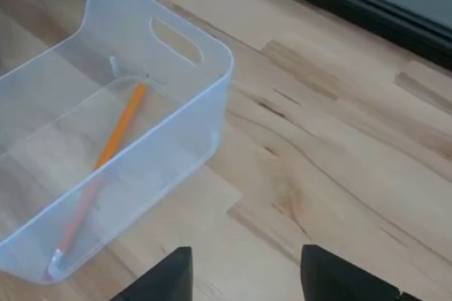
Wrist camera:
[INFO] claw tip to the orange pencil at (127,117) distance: 23.5 cm
